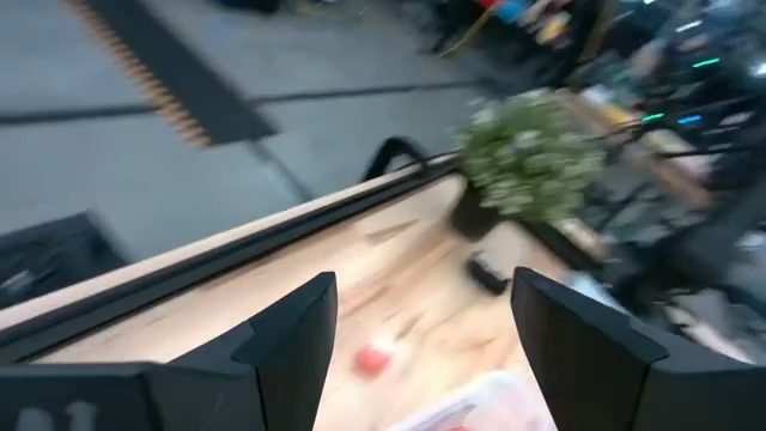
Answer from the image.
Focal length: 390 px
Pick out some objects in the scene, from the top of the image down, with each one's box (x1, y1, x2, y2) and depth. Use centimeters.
green potted plant: [450, 92, 603, 241]; 44.4 cm
small black object: [449, 181, 500, 242]; 54.7 cm
small black object: [467, 253, 510, 296]; 50.5 cm
red ball: [355, 345, 391, 376]; 34.1 cm

